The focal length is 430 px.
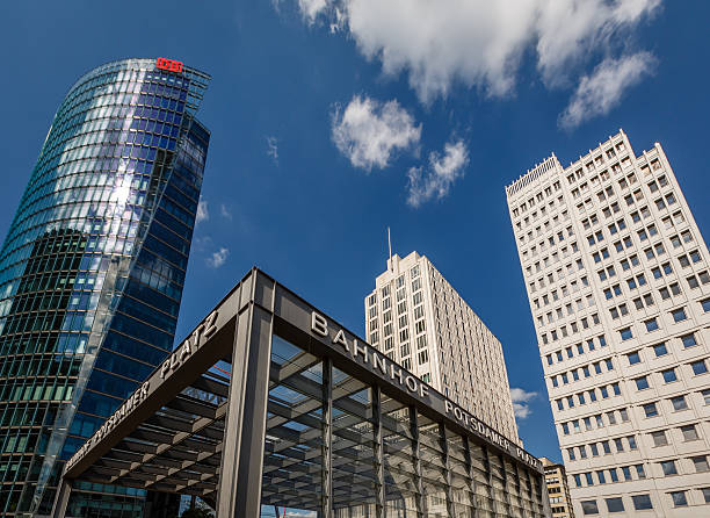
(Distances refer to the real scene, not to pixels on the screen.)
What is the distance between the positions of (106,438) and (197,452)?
503 centimetres

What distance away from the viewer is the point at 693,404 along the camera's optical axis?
47.3 meters

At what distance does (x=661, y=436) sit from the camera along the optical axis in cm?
4888

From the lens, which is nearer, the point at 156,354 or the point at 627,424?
the point at 627,424

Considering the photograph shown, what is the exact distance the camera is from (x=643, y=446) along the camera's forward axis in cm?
4947

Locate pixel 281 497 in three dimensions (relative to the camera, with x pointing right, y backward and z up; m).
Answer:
(-2.51, -14.70, -8.11)

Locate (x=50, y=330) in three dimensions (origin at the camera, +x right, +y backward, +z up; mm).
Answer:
(-41153, -58344, -9642)

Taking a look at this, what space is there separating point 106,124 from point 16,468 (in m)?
55.4

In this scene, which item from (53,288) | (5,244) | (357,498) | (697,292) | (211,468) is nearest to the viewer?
(357,498)

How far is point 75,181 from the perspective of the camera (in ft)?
233

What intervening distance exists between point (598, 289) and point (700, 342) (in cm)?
1348

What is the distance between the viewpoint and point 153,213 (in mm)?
70562

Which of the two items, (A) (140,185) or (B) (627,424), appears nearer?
(B) (627,424)

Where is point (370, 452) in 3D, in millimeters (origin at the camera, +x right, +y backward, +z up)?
(651, -17953, -8032)

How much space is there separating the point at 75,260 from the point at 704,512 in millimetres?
82813

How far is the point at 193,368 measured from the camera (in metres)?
16.8

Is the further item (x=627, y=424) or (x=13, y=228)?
(x=13, y=228)

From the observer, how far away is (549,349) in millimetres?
63406

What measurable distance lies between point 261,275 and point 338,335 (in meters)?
4.06

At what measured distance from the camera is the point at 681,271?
53.0 metres

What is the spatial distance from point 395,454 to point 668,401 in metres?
46.4

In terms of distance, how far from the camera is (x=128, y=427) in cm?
2220

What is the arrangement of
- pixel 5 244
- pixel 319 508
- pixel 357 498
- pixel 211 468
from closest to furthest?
1. pixel 319 508
2. pixel 357 498
3. pixel 211 468
4. pixel 5 244
